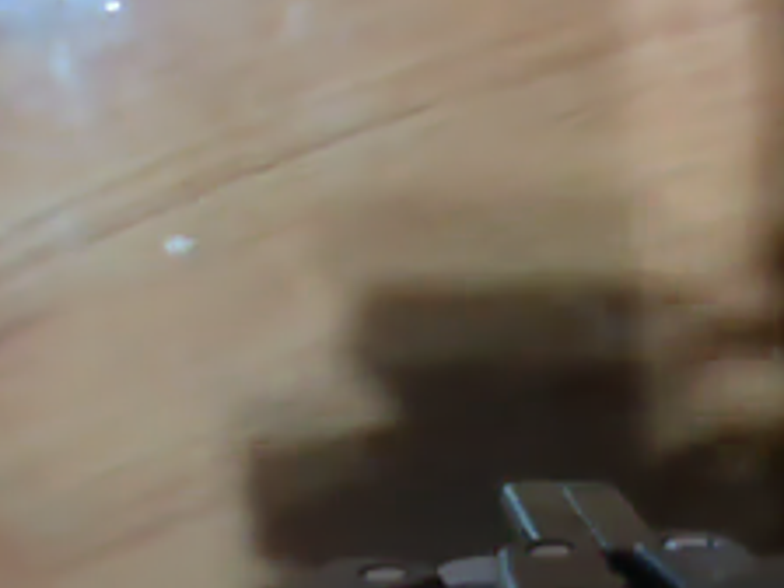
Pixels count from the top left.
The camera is 46 cm above the table.
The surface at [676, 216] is 0 cm above the table.
